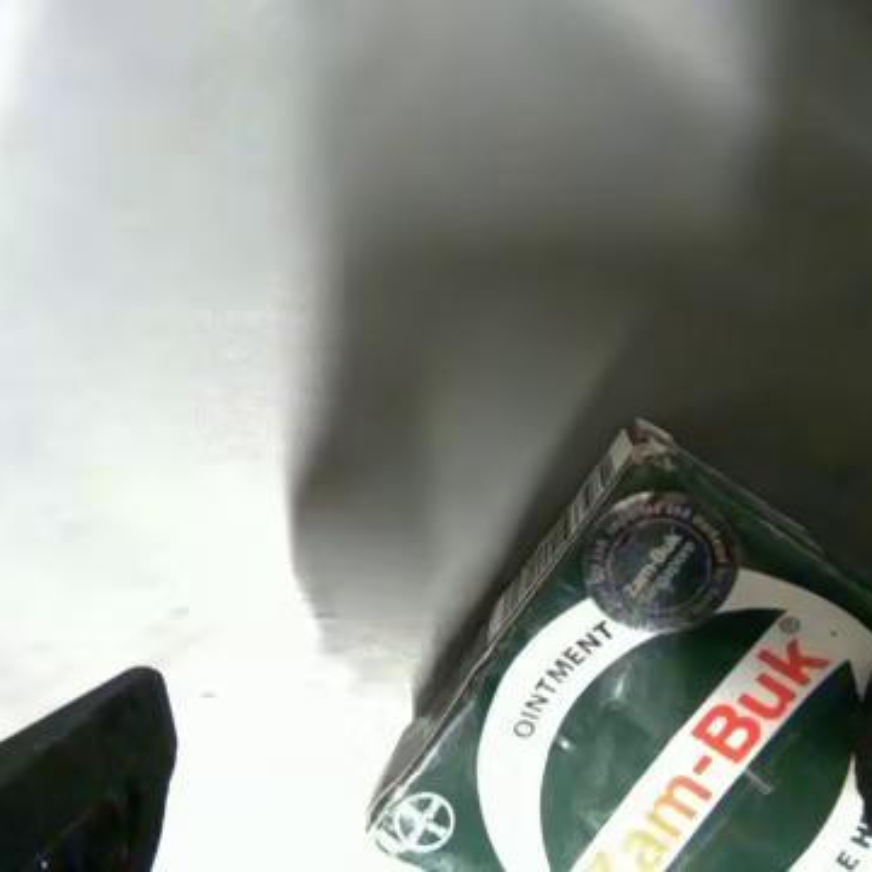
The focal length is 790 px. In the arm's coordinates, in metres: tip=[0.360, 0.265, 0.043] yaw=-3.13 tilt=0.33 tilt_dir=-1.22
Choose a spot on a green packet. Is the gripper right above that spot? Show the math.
Green packet: pixel (693, 703)
Spot straight below the gripper: (496, 715)
Error right in the image ≈ 0.023 m
Error up in the image ≈ 0.004 m
Image right, in the arm's axes = (cos(yaw), sin(yaw)) = (cos(-3.13), sin(-3.13)) = (-1.000, -0.012)
Image up, in the arm's axes = (-sin(yaw), cos(yaw)) = (0.012, -1.000)
Move = error right * image right + error up * image up = 0.023 * (-1.000, -0.012) + 0.004 * (0.012, -1.000) = (-0.023, -0.004) m
New position = tip + move = (0.360, 0.265) + (-0.023, -0.004) = (0.337, 0.261) m
Distance to move = sqrt((-0.023)^2 + (-0.004)^2) = 0.023 m
Lined up (within 0.02 m)? 0.023 >= 0.02, so no
